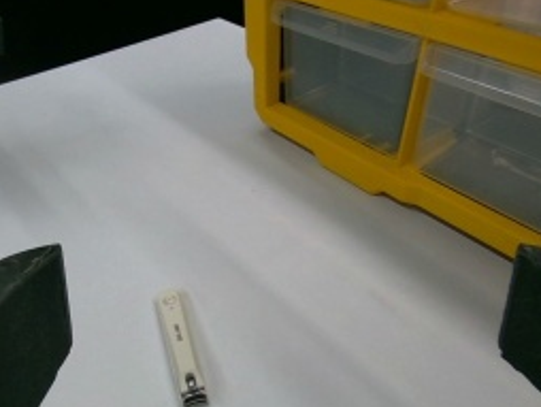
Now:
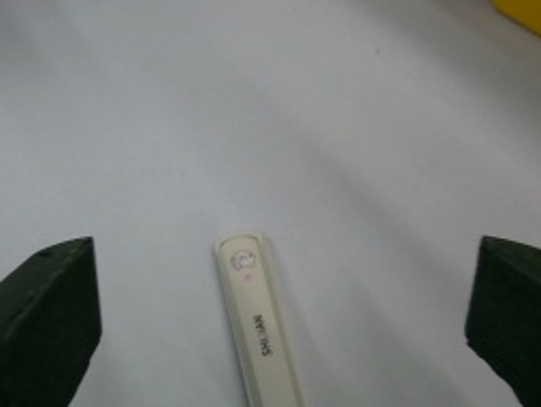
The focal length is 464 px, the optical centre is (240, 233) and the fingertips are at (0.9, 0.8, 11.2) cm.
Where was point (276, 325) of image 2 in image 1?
[186, 328]
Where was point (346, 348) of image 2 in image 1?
[226, 341]
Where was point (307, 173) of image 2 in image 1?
[208, 257]
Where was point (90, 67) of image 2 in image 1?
[78, 206]
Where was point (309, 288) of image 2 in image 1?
[208, 316]
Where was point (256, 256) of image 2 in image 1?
[177, 298]
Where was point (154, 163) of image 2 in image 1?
[118, 258]
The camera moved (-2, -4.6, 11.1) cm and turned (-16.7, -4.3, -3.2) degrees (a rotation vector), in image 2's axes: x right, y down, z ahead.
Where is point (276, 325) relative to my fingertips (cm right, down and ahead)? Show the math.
Match in image 1: (186, 328)
Lens distortion: small
Without the rotation = (186, 328) rotated by (16.7, 4.3, 3.2) degrees = (220, 189)
Shift in y = 189 − 325 = -136 px
Pixels from centre = 189 − 233 = -44 px
Depth = (focal length × move down − pixels from centre × move ahead) / shift = (464 × (-4.6) − (-44) × 11.1) / (-136) = (-2134.4 − (-488.4)) / (-136) = -1646 / (-136) = 12.1 cm
Right of the camera = (x − centre x) × depth / focal length = (276 − 240) × 12.1 / 464 = 0.9 cm
Down from the camera = (y − centre y) × depth / focal length = (325 − 233) × 12.1 / 464 = 2.4 cm
From the fingertips = (right, down, depth) − fingertips = (0.9, 2.4, 12.1) − (0.9, 0.8, 11.2) = (0.0, 1.6, 0.9) cm
Is that point where the fingertips would close? maybe
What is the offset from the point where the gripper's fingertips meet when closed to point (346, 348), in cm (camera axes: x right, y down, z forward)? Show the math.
Match in image 1: (226, 341)
Lens distortion: small
Without the rotation = (226, 341) rotated by (16.7, 4.3, 3.2) degrees = (259, 204)
Shift in y = 204 − 348 = -144 px
Pixels from centre = 204 − 233 = -29 px
Depth = (focal length × move down − pixels from centre × move ahead) / shift = (464 × (-4.6) − (-29) × 11.1) / (-144) = (-2134.4 − (-321.9)) / (-144) = -1812.5 / (-144) = 12.6 cm
Right of the camera = (x − centre x) × depth / focal length = (346 − 240) × 12.6 / 464 = 2.9 cm
Down from the camera = (y − centre y) × depth / focal length = (348 − 233) × 12.6 / 464 = 3.1 cm
From the fingertips = (right, down, depth) − fingertips = (2.9, 3.1, 12.6) − (0.9, 0.8, 11.2) = (2.0, 2.3, 1.4) cm
Is that point where the fingertips would close? no
